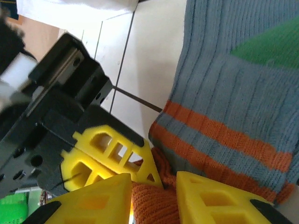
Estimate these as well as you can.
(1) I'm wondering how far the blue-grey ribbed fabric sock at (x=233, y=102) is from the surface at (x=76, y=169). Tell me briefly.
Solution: Around 9.3 centimetres, point to point.
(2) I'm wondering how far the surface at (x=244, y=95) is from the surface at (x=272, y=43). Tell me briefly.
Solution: Around 2.8 centimetres, point to point.
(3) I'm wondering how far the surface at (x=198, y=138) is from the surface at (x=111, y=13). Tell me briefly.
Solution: Around 21.0 centimetres, point to point.
